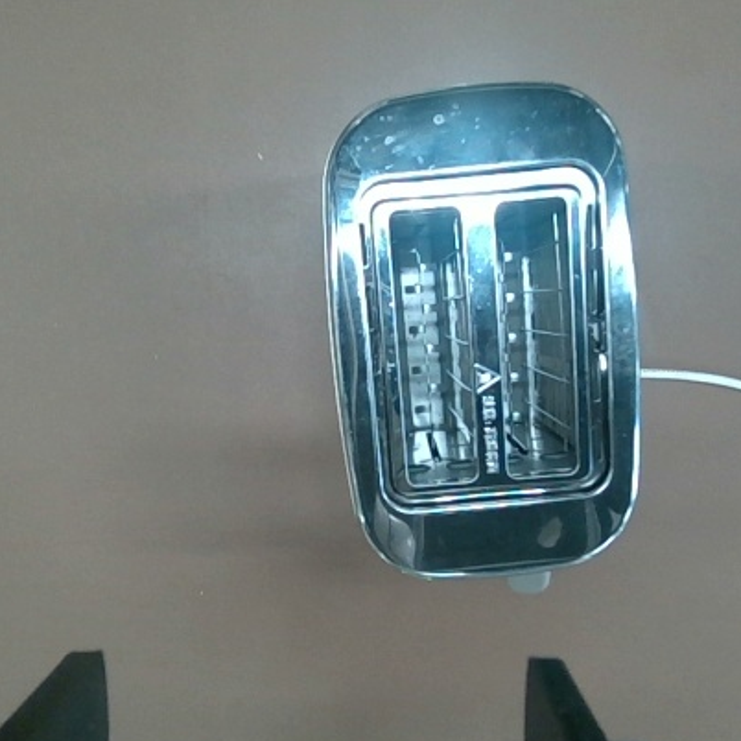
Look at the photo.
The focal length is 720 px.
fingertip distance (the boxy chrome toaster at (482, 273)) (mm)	246
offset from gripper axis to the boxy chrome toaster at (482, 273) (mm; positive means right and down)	[69, -107]
